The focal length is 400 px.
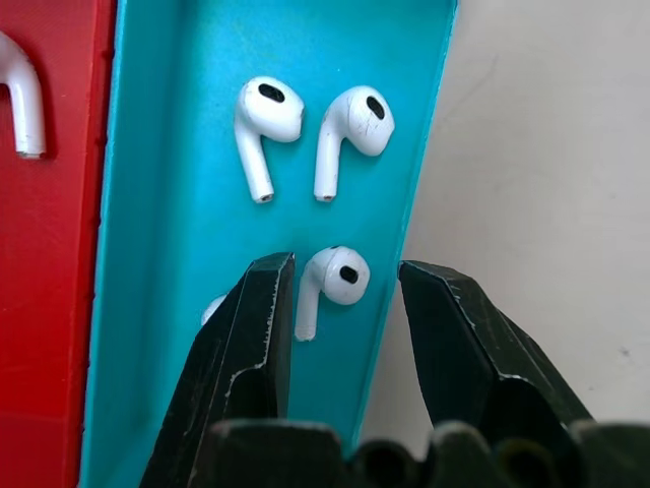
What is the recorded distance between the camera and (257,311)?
7.0 centimetres

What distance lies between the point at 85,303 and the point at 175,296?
28mm

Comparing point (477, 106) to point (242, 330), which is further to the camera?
point (477, 106)

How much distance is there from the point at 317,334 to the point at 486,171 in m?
0.074

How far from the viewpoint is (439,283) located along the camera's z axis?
8.1cm

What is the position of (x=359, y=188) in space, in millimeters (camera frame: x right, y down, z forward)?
(12, -17, 124)

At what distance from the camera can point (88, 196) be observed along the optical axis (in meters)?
0.104

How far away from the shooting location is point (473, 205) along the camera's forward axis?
124 mm

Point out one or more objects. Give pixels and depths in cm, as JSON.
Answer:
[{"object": "teal tray", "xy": [174, 183], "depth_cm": 12.2}]

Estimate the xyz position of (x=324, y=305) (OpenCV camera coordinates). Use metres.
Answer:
(0.002, 0.020, 0.131)

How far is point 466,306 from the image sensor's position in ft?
0.240

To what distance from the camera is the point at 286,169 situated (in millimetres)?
124

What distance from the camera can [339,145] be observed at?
11.9cm

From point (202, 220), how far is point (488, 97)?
95mm

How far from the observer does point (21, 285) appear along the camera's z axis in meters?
0.120

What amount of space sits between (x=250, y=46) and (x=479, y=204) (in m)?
0.084

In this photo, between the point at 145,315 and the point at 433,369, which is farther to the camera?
the point at 145,315

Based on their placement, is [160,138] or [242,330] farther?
[160,138]
